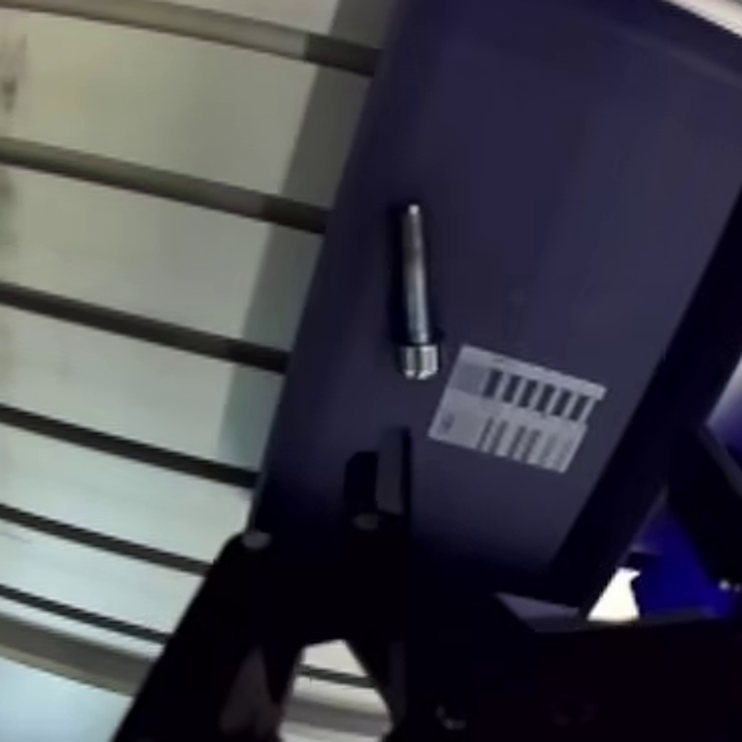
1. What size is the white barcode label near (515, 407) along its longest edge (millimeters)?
50 mm
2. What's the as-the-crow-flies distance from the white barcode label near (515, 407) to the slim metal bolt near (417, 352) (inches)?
1.7 in
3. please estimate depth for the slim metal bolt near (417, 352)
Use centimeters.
22.4 cm
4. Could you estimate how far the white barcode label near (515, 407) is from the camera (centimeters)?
24.9 cm
